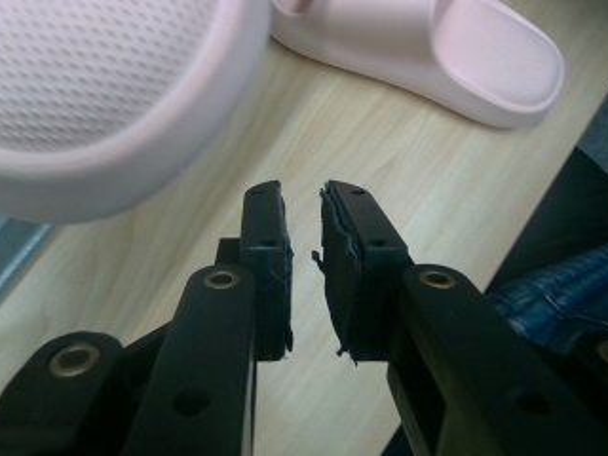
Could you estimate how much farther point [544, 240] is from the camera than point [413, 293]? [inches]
12.7 in

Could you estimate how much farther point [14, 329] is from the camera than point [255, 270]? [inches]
6.9 in

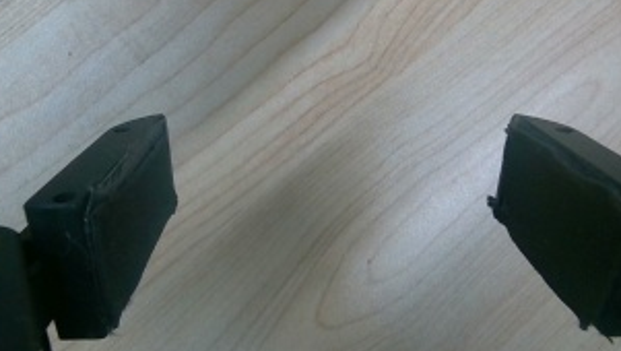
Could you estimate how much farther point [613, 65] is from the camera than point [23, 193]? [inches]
0.8 in

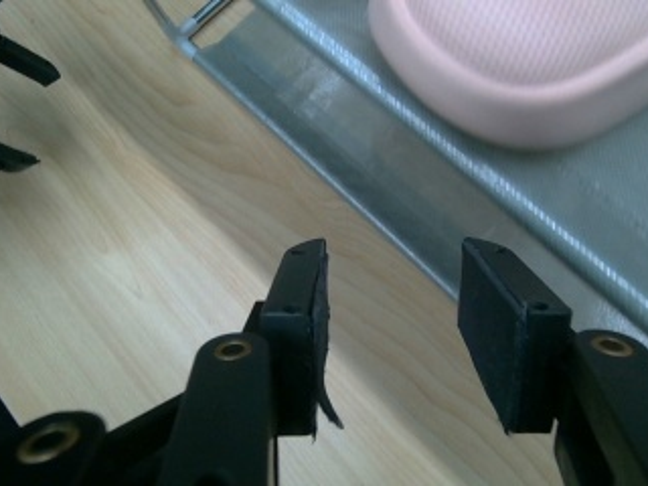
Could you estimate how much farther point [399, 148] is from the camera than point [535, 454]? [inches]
2.4 in

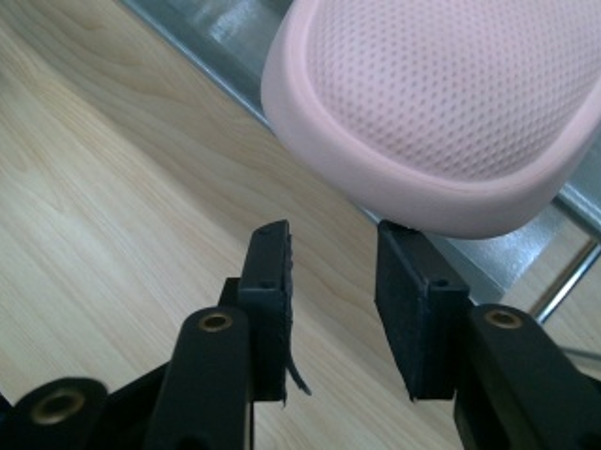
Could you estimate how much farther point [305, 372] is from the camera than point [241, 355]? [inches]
9.4 in

